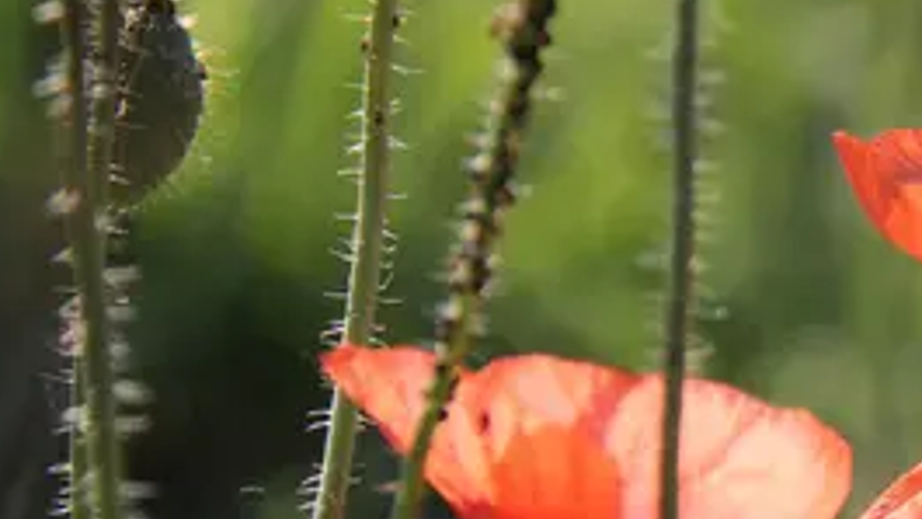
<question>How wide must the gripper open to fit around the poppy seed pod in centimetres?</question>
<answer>about 0.9 cm</answer>
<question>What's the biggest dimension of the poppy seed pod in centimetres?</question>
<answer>about 2.1 cm</answer>
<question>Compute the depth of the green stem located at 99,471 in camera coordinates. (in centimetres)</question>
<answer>about 45.9 cm</answer>
